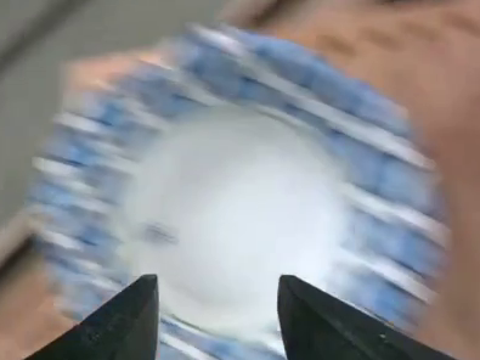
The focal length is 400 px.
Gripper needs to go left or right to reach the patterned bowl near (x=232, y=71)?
right
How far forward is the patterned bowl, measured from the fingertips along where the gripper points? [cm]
15.4 centimeters
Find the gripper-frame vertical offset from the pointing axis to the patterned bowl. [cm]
up by 6.0 centimeters
